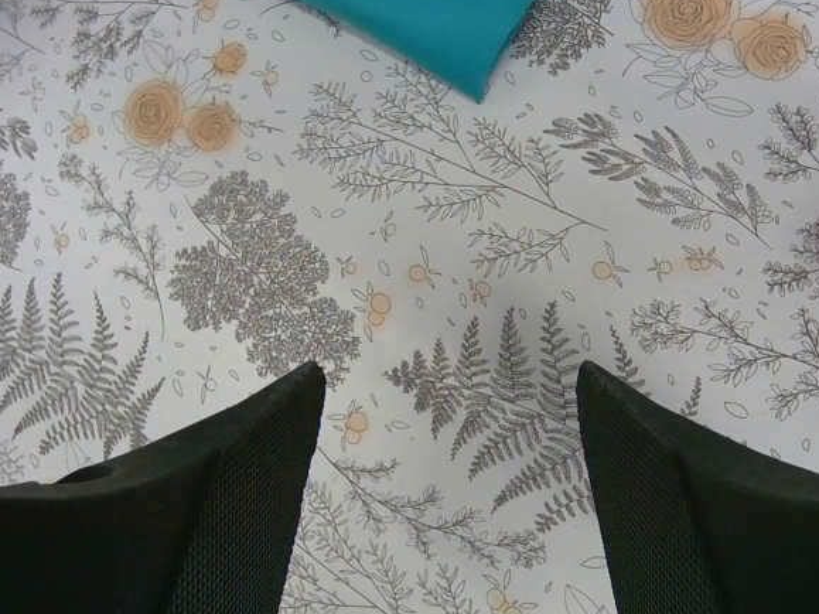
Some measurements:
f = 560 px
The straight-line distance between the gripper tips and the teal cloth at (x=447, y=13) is 188 mm.
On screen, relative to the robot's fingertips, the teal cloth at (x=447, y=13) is higher.
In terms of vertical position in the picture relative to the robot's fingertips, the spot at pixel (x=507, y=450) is further down.
